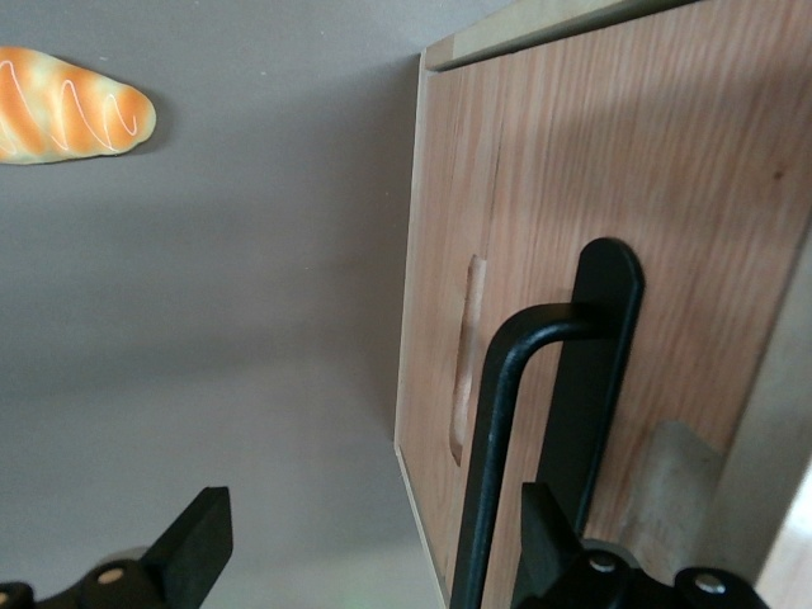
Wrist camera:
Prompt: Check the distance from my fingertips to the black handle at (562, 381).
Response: 7.0 cm.

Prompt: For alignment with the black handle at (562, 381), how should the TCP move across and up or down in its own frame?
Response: Right: 6.4 cm / up: 2.8 cm.

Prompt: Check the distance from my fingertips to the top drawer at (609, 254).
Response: 10.0 cm.

